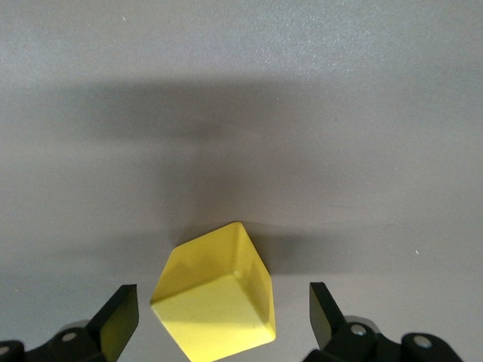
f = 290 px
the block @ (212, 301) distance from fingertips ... 0.030 meters.
